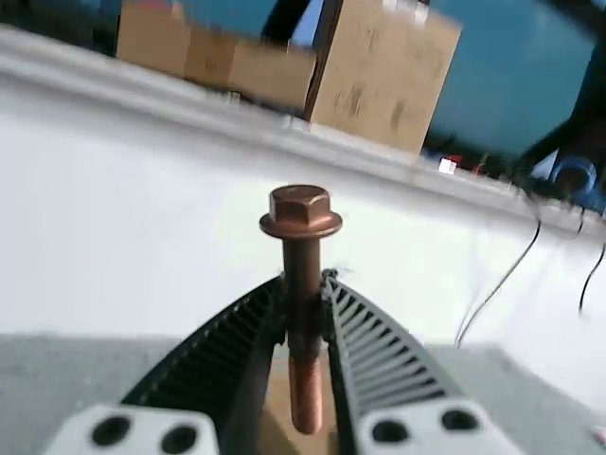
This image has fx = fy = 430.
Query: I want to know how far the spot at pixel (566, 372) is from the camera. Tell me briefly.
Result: 0.814 meters or so.
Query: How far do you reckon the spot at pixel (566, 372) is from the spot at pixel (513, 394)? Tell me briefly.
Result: Just about 0.296 meters.
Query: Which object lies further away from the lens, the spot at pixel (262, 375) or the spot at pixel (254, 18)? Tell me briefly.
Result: The spot at pixel (254, 18), it's more distant.
